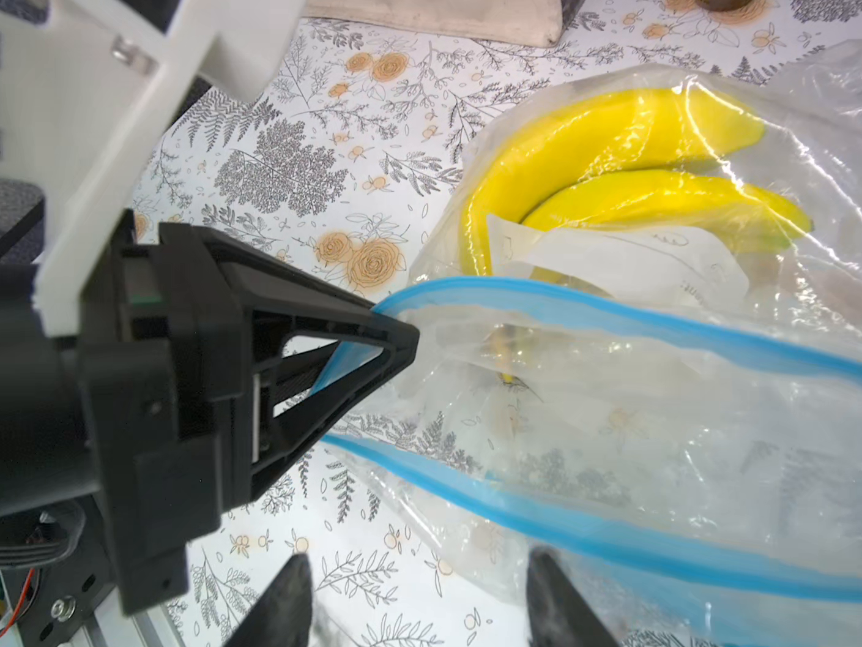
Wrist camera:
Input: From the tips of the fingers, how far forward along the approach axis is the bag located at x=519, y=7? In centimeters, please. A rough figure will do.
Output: About 39 cm.
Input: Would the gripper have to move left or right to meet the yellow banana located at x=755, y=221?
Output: I'd say right.
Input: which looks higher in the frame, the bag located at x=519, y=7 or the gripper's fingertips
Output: The bag located at x=519, y=7 is higher in the frame.
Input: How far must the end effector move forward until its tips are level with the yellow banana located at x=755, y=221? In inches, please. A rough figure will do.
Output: 6 in along the approach axis.
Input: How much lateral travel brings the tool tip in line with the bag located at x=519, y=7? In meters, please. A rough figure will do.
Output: Probably 0.09 m to the right.
